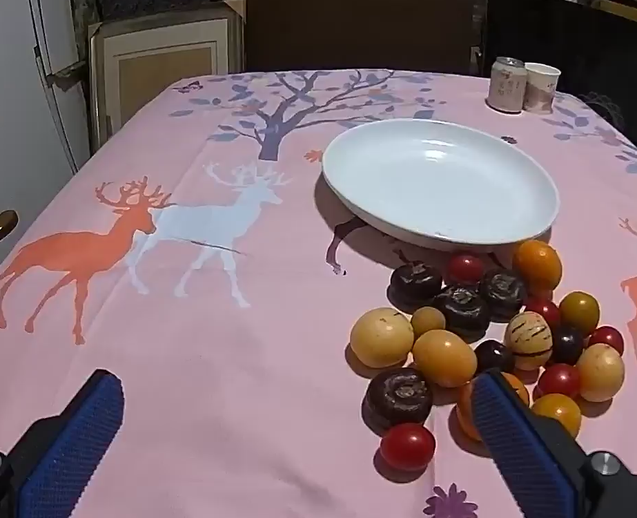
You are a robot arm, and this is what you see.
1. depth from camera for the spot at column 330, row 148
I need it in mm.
about 458 millimeters
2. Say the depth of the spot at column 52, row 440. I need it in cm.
about 7.0 centimeters
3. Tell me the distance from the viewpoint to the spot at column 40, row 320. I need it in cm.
about 29.3 centimeters
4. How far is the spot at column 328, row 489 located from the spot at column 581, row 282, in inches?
about 11.6 inches
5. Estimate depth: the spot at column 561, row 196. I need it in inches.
about 18.0 inches
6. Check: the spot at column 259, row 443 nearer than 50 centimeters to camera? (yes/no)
yes
